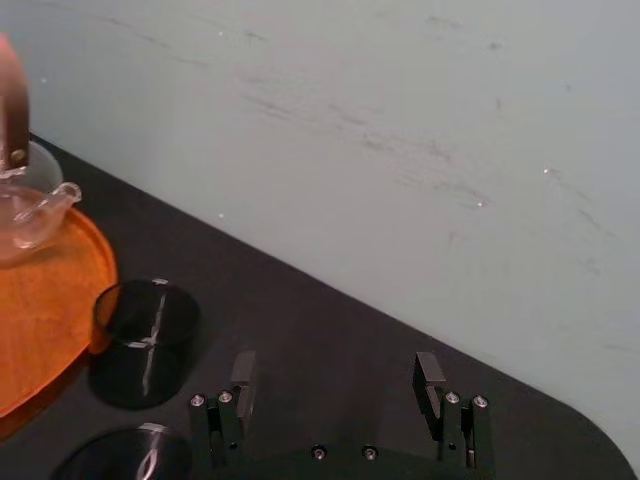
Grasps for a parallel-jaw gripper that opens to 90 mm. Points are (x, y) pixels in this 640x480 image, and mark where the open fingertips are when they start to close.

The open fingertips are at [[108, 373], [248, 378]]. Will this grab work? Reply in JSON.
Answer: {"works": false, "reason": "finger_hits_object"}

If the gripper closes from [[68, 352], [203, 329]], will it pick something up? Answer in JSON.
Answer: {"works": true}

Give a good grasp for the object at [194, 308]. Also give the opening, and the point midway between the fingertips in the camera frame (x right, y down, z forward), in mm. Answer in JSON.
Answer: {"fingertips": [[71, 339], [209, 347]], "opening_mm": 87, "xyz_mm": [-122, 67, 268]}

